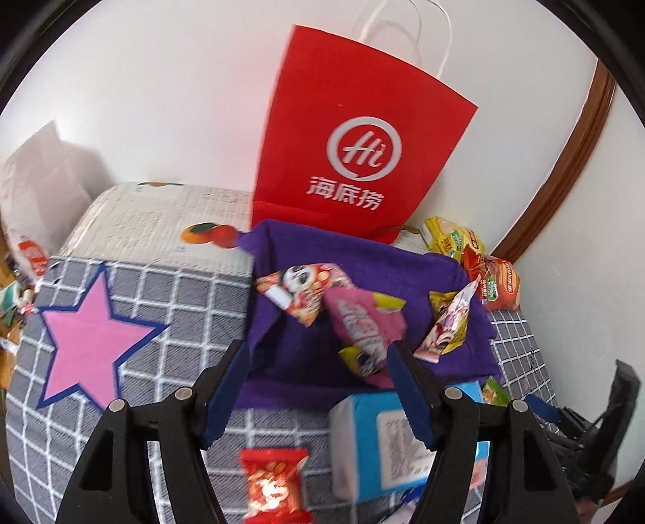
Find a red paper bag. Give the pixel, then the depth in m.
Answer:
(359, 133), 0.229 m

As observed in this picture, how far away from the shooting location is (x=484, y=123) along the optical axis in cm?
31.3

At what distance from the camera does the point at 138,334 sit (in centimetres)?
19.2

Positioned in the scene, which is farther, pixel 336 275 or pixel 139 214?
pixel 139 214

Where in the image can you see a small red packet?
(274, 484)

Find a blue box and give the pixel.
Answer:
(387, 439)

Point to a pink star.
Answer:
(89, 343)

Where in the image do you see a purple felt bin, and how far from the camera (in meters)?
(363, 258), 0.338 meters

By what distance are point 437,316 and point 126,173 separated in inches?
21.50

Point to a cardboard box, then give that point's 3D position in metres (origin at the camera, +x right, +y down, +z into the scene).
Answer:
(161,226), at (-0.214, -0.074, 0.286)

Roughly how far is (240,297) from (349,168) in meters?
0.191

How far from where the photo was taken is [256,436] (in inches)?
6.95

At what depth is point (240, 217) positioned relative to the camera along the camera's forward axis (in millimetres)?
344

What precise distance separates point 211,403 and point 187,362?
0.521 feet

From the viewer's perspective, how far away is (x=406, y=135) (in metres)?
0.230

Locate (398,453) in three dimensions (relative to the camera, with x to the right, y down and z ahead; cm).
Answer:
(6.0, 13.0, 14.6)

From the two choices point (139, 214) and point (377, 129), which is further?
point (139, 214)

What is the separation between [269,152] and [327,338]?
21.2cm

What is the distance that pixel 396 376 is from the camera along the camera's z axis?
96 mm

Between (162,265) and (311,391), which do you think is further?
(162,265)

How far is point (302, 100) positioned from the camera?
0.196m

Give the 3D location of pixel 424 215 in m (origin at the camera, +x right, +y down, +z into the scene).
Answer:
(0.225, -0.138, 0.482)

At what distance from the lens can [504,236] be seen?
568 millimetres
